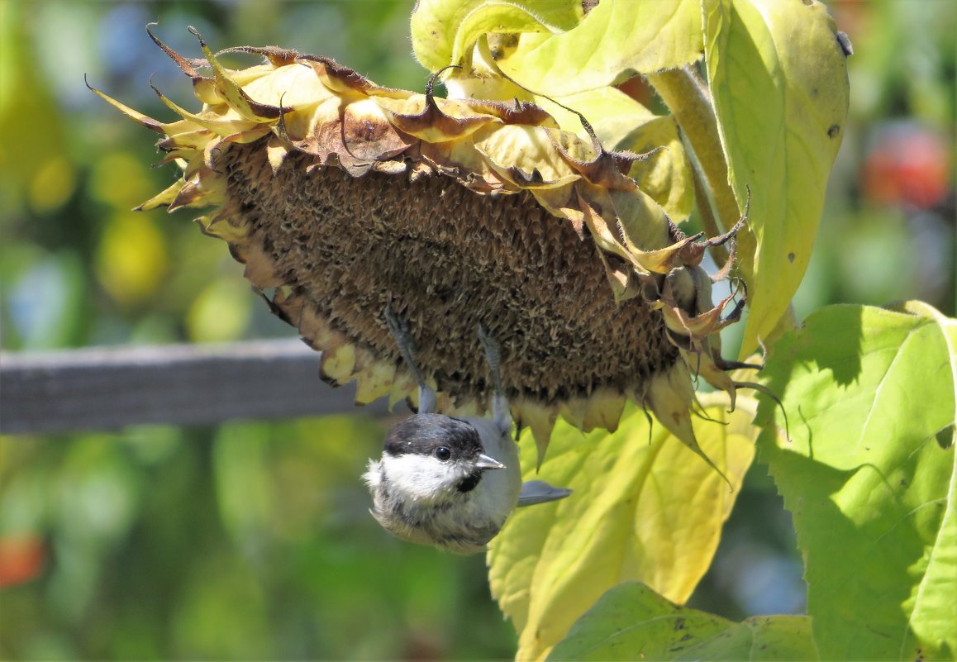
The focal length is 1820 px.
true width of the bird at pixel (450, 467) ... 4.8 centimetres
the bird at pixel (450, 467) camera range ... 42.9 centimetres
